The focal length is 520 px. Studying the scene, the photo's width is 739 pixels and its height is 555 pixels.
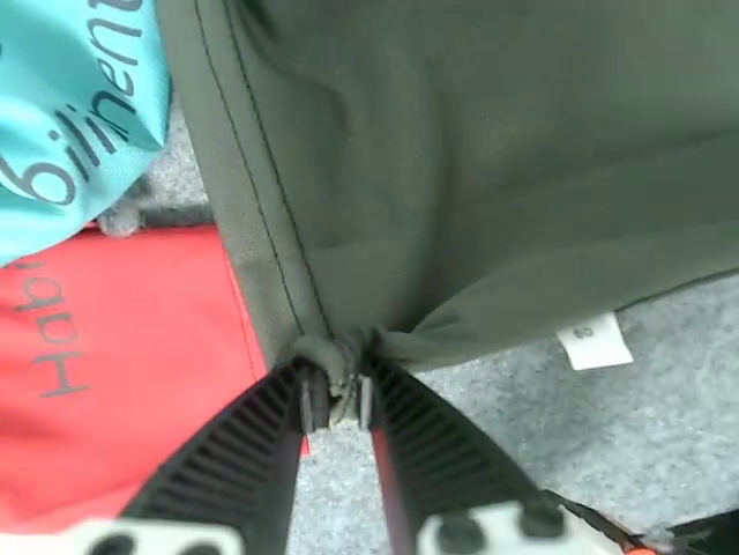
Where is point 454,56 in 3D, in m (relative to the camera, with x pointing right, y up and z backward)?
(0.028, 0.064, -0.156)

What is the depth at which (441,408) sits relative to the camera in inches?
4.15

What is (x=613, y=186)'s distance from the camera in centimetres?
17.1

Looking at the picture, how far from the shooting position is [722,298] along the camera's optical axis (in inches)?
7.91

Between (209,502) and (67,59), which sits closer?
(209,502)

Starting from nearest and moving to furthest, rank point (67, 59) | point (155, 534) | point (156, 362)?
point (155, 534), point (67, 59), point (156, 362)

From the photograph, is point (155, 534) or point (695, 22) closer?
point (155, 534)

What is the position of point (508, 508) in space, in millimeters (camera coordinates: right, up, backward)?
(23, -35, -79)

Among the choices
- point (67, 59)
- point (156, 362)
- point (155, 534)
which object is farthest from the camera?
point (156, 362)

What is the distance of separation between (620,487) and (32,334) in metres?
0.272

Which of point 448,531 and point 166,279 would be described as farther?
point 166,279

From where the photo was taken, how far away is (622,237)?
17.6 cm

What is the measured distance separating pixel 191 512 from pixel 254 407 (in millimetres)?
29

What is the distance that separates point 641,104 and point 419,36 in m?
0.072

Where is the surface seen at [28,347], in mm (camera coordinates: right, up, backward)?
(-115, -26, -185)

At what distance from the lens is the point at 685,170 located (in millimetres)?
168

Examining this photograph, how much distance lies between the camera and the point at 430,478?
88 millimetres

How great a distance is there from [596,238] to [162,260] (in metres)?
0.145

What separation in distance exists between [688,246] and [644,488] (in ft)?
0.495

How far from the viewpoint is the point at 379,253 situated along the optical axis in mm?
164

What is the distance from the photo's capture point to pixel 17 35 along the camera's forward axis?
0.132 meters

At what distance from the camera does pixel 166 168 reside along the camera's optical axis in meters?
0.167

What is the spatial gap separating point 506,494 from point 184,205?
134 millimetres
